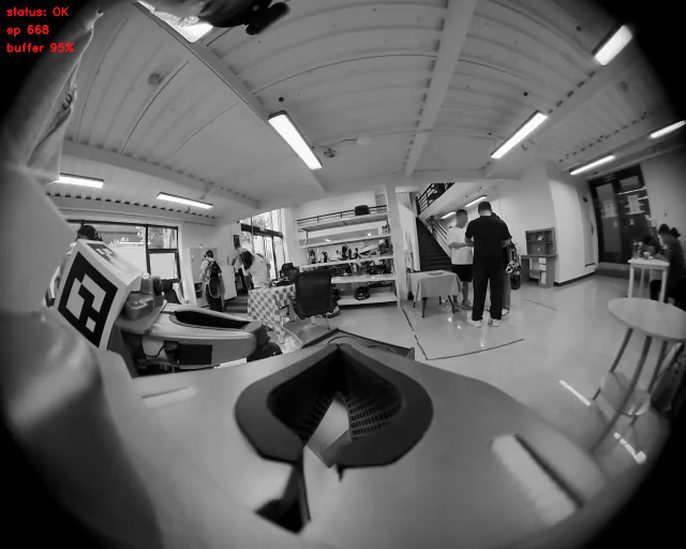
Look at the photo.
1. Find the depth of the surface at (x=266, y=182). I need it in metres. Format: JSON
{"result_m": 3.12}
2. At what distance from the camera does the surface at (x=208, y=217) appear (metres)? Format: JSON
{"result_m": 4.06}
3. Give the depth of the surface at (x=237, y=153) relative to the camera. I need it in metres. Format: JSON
{"result_m": 1.98}
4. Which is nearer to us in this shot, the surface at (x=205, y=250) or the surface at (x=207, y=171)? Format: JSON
{"result": "surface at (x=207, y=171)"}
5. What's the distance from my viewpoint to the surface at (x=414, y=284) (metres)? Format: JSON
{"result_m": 2.58}
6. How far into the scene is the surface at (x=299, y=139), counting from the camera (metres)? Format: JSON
{"result_m": 1.61}
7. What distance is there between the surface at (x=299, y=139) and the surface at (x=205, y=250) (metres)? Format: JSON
{"result_m": 4.06}
